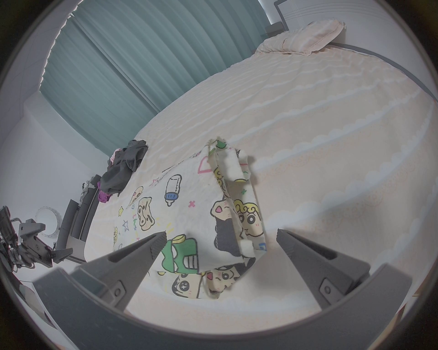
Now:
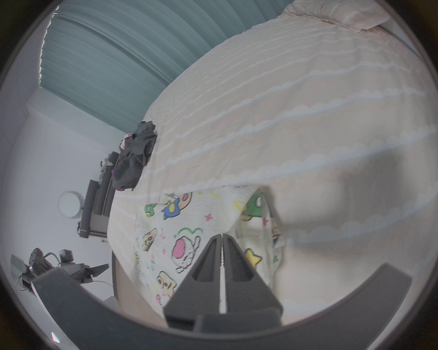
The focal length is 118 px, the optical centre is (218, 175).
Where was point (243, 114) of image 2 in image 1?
[220, 116]
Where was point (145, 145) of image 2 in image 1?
[137, 152]
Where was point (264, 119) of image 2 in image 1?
[233, 115]
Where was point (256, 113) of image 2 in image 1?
[229, 113]
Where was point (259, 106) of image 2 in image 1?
[231, 109]
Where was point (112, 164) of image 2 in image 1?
[94, 187]
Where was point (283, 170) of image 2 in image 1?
[246, 133]
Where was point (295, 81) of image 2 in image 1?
[254, 93]
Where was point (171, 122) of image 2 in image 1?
[162, 135]
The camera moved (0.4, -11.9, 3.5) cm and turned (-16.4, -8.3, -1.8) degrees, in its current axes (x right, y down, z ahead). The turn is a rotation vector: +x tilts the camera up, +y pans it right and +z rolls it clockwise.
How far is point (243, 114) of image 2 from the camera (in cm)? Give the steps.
In image 1: (220, 116)
Lens distortion: too large to triangulate
Depth by eye ≈ 19.5 cm
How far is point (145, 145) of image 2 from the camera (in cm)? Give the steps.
In image 1: (137, 152)
Lens distortion: too large to triangulate
Depth by eye ≈ 38.1 cm
